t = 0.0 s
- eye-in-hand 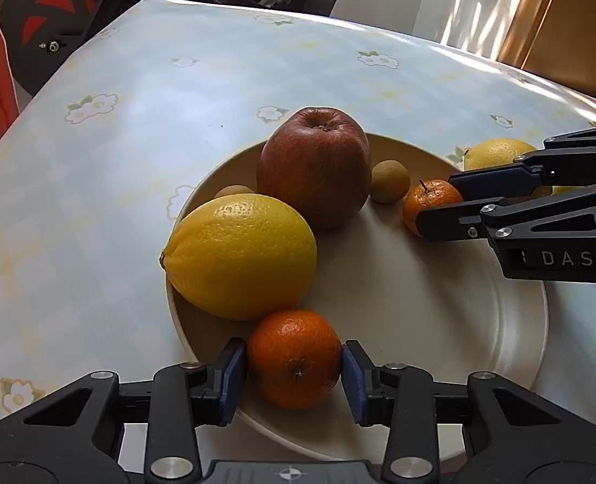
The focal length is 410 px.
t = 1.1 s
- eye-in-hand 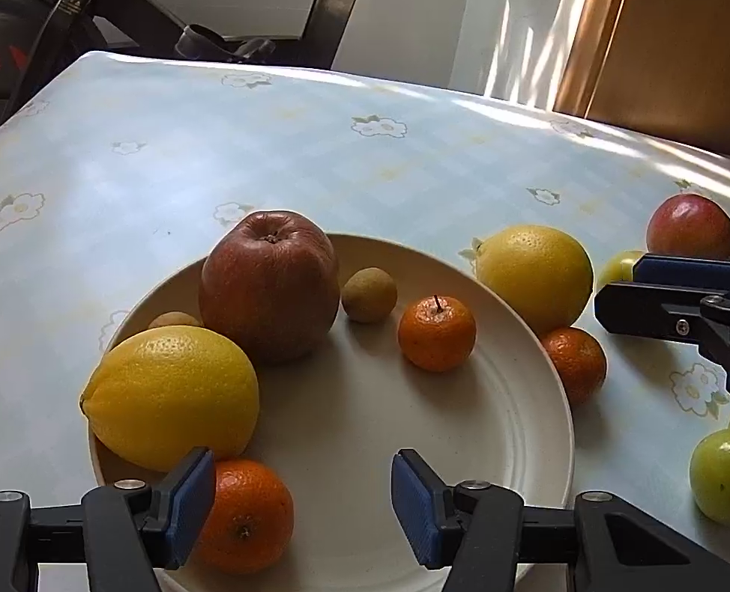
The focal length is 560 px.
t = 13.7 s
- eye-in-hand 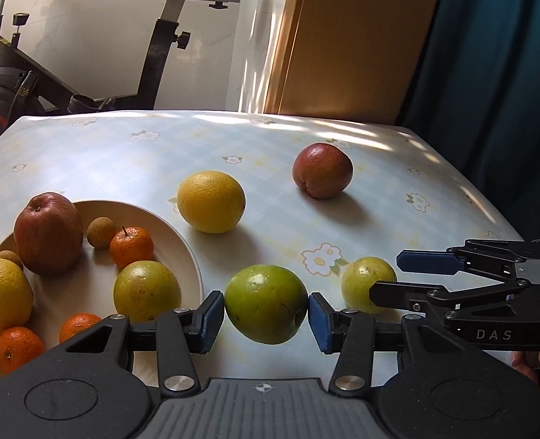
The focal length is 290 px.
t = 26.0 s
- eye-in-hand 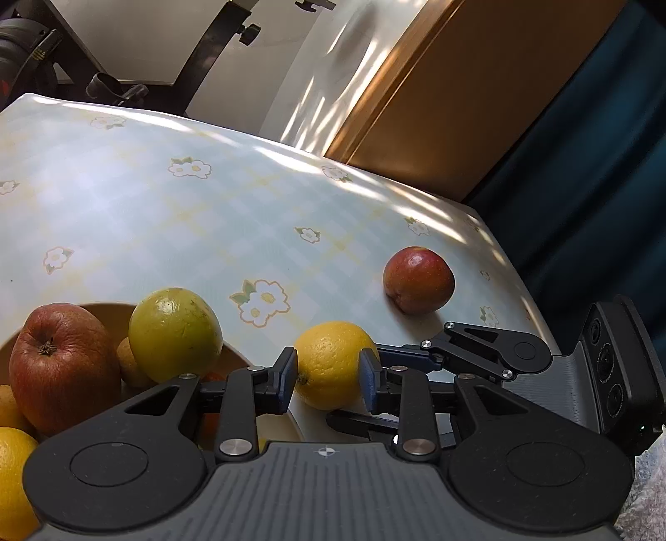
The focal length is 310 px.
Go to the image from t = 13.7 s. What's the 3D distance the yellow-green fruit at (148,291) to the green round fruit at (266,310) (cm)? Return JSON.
{"value_cm": 7.4}
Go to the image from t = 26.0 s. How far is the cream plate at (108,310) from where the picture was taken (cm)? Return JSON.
{"value_cm": 14.0}
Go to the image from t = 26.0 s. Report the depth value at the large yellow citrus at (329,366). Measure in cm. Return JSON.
{"value_cm": 15.6}
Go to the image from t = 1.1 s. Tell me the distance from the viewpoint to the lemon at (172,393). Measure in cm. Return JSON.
{"value_cm": 17.8}
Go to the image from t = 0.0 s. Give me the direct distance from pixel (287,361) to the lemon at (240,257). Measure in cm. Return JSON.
{"value_cm": 4.4}
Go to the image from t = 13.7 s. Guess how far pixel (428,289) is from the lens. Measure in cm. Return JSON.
{"value_cm": 16.2}
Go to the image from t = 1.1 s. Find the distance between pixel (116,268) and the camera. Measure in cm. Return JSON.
{"value_cm": 28.8}
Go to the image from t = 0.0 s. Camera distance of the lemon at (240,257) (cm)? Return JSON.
{"value_cm": 15.6}
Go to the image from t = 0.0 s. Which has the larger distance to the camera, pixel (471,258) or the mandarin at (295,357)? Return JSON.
{"value": "pixel (471,258)"}
